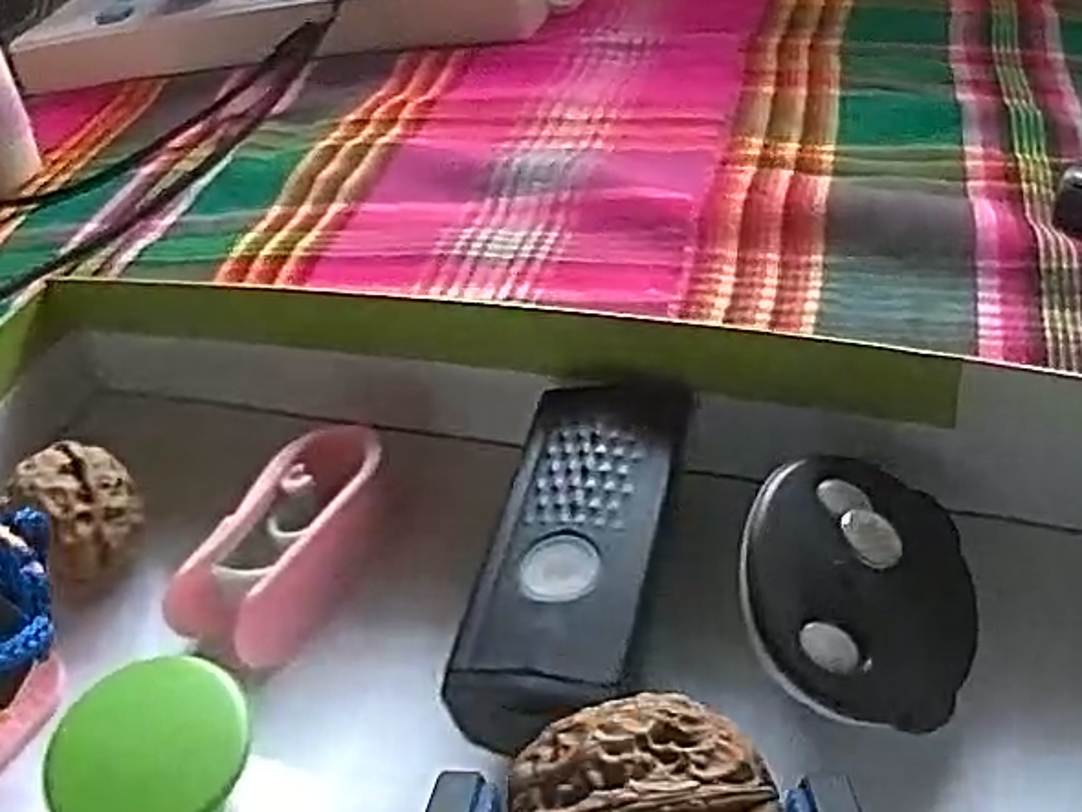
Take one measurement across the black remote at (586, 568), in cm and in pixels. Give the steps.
Physical size ≈ 2.6 cm
Edge pixels: (490, 549), (650, 581)
Apparent size = √((650 - 490)² + (581 - 549)²) = 163 px
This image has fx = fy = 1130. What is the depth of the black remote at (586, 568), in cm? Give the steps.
Depth = focal length × physical size / apparent size = 1130 × 2.6 / 163 = 18.0 cm
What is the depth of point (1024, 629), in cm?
17.8
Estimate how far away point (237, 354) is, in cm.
23.0
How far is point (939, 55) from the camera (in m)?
0.342
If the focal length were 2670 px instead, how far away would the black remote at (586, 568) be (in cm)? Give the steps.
Depth = focal length × physical size / apparent size = 2670 × 2.6 / 163 = 42.6 cm
